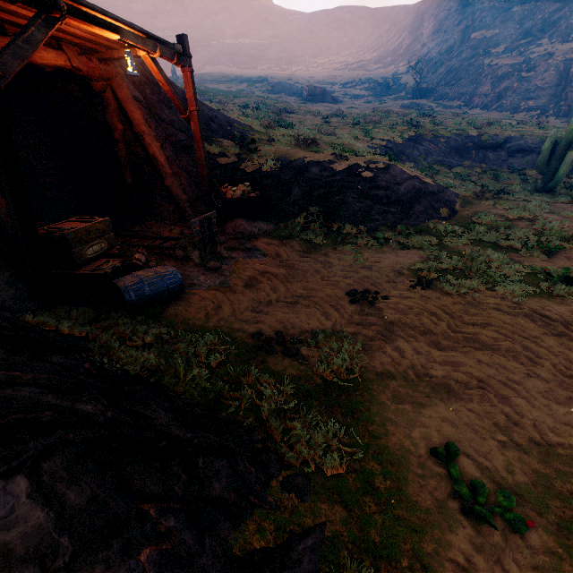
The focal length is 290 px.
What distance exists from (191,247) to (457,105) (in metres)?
53.7

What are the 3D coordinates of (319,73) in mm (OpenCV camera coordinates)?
(8084, -52603, 70875)

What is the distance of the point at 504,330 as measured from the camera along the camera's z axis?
479 cm

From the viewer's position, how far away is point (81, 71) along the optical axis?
23.2 feet

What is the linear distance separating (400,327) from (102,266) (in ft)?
17.4

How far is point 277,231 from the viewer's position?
356 inches

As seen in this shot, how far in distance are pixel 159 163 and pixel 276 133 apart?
773 centimetres

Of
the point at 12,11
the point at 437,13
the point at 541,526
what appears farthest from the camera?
the point at 437,13

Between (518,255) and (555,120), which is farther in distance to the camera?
(555,120)

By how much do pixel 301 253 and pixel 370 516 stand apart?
642 cm

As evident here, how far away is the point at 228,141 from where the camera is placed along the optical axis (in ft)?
39.0

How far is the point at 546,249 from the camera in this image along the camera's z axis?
7949 mm

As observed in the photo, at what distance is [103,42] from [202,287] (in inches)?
249

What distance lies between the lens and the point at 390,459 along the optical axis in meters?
2.84

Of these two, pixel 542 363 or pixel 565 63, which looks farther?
pixel 565 63

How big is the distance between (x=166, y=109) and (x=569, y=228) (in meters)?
14.4

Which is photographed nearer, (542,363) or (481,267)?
(542,363)

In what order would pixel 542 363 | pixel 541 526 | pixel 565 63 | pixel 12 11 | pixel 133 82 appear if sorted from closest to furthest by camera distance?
pixel 541 526 < pixel 542 363 < pixel 12 11 < pixel 133 82 < pixel 565 63

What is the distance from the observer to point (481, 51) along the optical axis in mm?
48969

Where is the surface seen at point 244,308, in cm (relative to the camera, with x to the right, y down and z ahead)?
(-77, 41, 533)

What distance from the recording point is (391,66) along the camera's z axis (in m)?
66.7

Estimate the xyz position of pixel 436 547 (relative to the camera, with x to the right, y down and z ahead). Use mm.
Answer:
(1156, 2012, 2209)

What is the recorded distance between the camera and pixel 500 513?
231cm
